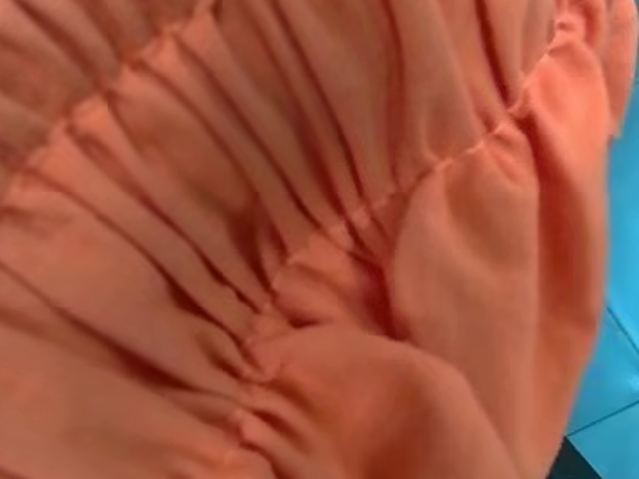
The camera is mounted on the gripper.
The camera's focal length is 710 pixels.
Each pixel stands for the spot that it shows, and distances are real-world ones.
| measured distance the spot at pixel 347,185 to the spot at pixel 338,244 | 0.7 cm |
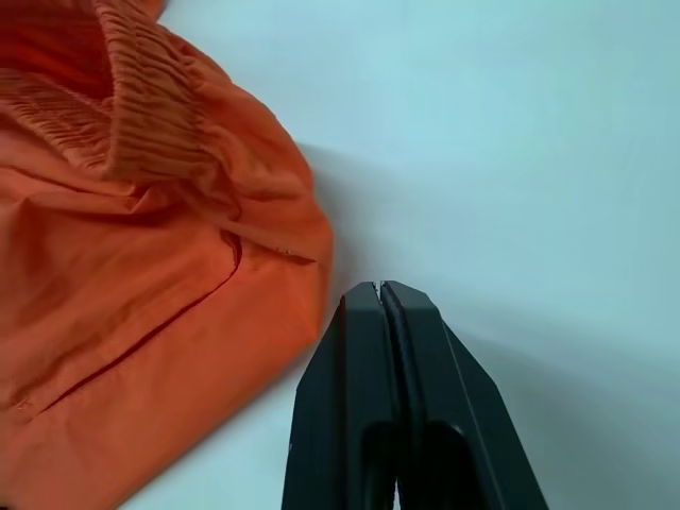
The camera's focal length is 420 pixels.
| measured distance the spot at pixel 228,109 to the spot at pixel 41,251 | 11.4 cm |
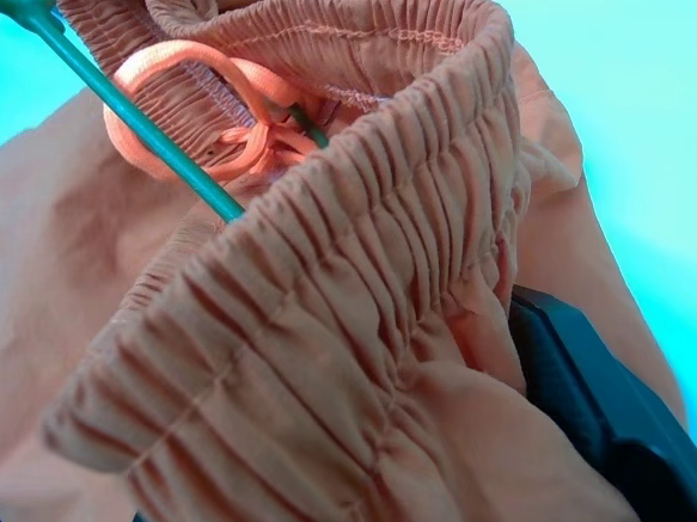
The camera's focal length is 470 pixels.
| measured distance the spot at pixel 460,179 to the spot at pixel 408,304 | 1.8 cm |
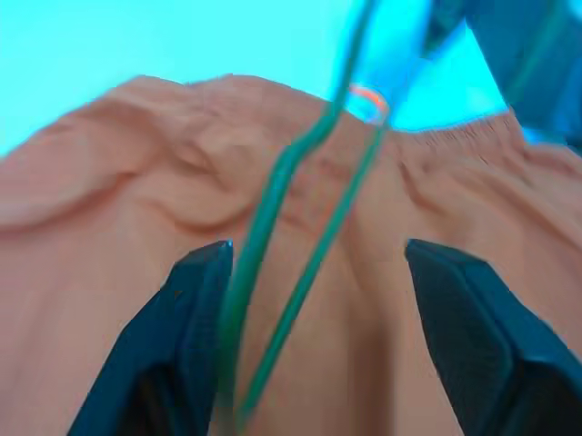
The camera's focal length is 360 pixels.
| measured distance the spot at pixel 86,183 to the spot at pixel 337,393 | 15.5 cm |
